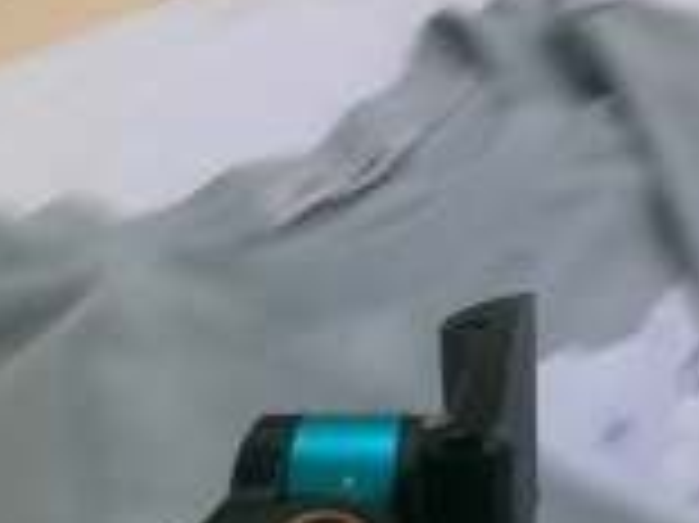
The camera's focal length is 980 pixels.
How much more distant than point x=128, y=200 is point x=38, y=24? 8.5 cm
How much more distant than point x=308, y=511 is point x=272, y=47? 27.6 cm
How much more distant than point x=128, y=281 is point x=660, y=15? 5.7 cm
